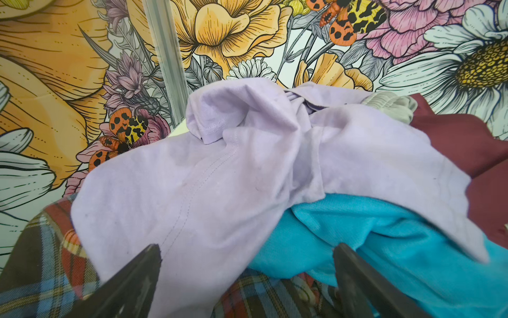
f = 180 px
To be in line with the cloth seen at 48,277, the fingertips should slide six inches to the left.
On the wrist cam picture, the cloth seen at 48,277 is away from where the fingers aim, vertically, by two inches down.
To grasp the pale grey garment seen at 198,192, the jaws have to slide left.
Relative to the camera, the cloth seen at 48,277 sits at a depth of five inches.
